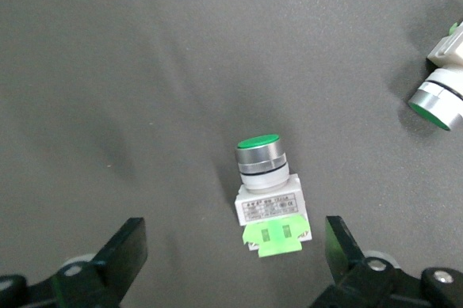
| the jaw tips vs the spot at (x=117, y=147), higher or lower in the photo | lower |
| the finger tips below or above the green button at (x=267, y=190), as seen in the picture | below |
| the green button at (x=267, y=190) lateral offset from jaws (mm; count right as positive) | +16 |
